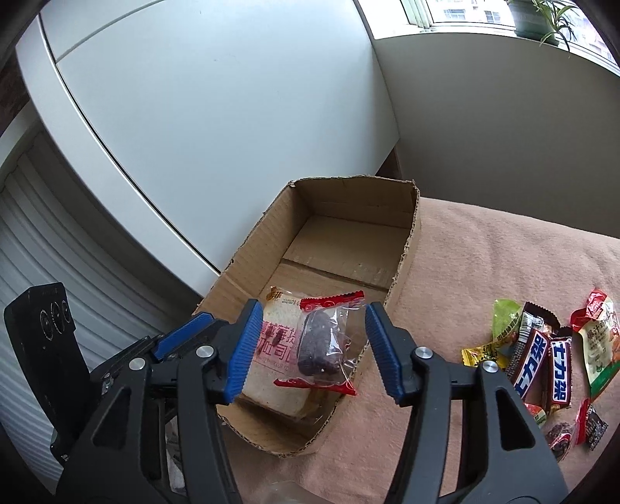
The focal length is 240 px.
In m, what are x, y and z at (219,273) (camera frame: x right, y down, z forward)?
(-0.125, 0.039, 0.308)

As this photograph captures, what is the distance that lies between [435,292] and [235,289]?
0.21 meters

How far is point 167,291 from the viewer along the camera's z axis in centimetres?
36.9

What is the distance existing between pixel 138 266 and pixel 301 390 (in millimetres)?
335

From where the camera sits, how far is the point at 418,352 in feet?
0.24

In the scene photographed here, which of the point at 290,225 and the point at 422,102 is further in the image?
the point at 422,102

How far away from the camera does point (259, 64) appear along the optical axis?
26.7 cm

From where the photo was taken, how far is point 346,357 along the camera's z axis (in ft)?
0.45

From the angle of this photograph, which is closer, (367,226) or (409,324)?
(409,324)

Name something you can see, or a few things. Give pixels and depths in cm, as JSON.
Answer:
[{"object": "yellow-green packet", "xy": [500, 330], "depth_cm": 13.1}]

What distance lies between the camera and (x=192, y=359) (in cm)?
6.5

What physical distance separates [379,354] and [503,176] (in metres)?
0.70

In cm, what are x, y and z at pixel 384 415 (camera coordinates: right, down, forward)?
(6.0, 13.8, 15.2)

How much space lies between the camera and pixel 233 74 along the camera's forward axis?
24.5 centimetres

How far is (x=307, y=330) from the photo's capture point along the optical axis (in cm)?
15.3

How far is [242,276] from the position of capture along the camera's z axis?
0.26 m

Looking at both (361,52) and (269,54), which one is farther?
(361,52)

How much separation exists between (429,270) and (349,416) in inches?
6.11
